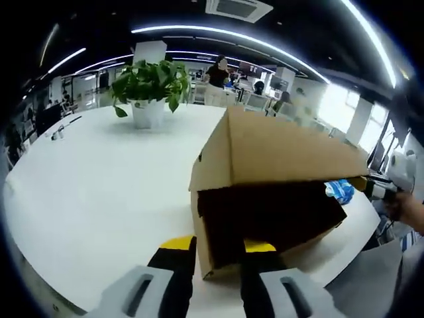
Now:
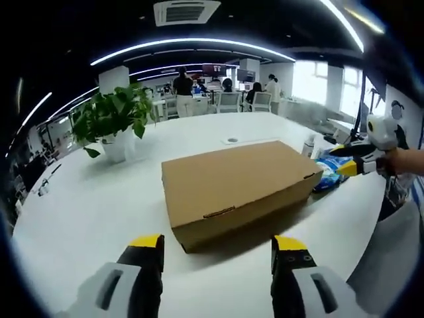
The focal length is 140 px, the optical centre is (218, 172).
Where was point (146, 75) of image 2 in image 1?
[182, 56]
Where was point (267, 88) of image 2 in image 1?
[294, 101]
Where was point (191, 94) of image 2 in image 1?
[223, 86]
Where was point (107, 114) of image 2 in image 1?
[148, 81]
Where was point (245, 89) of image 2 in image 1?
[274, 96]
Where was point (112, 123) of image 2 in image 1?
[150, 90]
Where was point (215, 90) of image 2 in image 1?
[246, 89]
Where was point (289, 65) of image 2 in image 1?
[323, 85]
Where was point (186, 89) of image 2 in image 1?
[219, 80]
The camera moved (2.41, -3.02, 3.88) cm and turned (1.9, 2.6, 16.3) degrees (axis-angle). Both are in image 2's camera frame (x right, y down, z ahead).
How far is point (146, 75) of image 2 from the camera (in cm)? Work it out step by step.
In image 1: (182, 56)
Lens distortion: too large to triangulate
Depth ≈ 433.3 cm
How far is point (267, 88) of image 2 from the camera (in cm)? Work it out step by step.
In image 1: (294, 101)
Lens distortion: too large to triangulate
Depth ≈ 279.9 cm
